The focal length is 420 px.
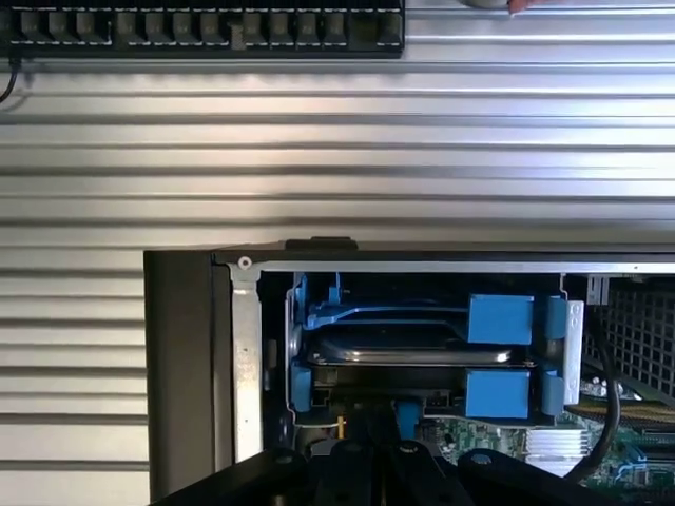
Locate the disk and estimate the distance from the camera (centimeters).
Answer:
[412,350], 18.4 centimeters

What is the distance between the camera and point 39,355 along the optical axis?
0.341 m

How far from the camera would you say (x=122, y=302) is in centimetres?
33.8

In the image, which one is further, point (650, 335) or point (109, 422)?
point (109, 422)

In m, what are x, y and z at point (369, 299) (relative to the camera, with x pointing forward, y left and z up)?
(0.204, -0.016, -0.021)

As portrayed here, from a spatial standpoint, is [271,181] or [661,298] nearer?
[661,298]

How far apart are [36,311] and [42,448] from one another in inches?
4.56

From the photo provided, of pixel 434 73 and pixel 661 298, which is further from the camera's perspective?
pixel 434 73

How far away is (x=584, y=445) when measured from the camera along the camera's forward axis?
311mm

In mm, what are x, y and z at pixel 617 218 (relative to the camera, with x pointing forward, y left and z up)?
(331, -226, 32)

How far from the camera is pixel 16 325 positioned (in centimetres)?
34.0

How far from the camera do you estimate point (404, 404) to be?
17.3 cm

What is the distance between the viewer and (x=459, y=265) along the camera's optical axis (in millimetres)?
157

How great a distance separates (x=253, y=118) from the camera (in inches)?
12.91

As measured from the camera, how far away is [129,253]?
1.100 feet

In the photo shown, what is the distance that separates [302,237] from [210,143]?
0.105 meters

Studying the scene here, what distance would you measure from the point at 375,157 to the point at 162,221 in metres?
0.179

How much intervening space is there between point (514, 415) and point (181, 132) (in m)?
0.302
